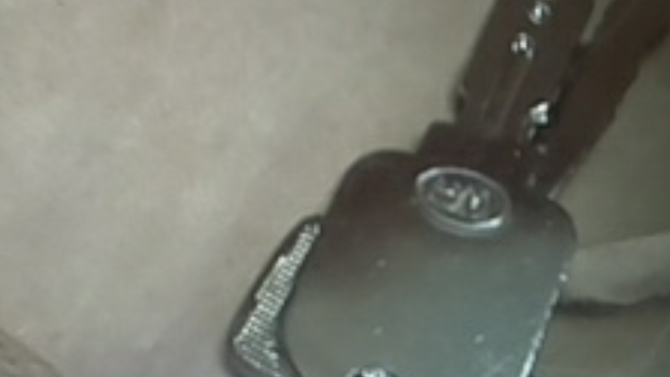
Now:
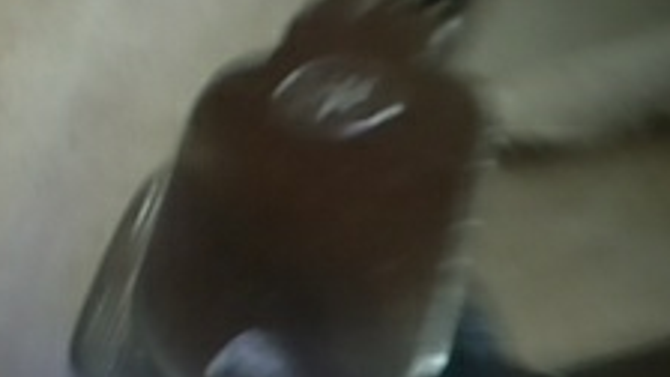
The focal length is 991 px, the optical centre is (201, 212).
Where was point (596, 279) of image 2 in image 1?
out of view
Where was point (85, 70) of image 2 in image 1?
[243, 207]
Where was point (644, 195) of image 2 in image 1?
out of view
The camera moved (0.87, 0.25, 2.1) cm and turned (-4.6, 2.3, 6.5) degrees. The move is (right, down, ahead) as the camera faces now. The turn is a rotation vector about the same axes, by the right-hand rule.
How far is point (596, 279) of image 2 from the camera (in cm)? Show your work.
Match in image 1: out of view, so can't triangulate
Estimated depth ≈ 7.9 cm
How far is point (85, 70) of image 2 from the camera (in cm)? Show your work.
Match in image 1: (243, 207)
Lens distortion: small
With the camera's turn undone = (243, 207) rotated by (4.6, -2.3, -6.5) degrees = (198, 125)
Parallax in x = 198 − 85 = 113 px
Pixels from centre = 198 − 201 = -3 px
Depth = (focal length × move right − pixels from centre × move ahead) ÷ parallax = (991 × 0.87 − (-3) × 2.1) ÷ 113 = (862.17 − (-6.3)) ÷ 113 = 868.47 ÷ 113 = 7.7 cm
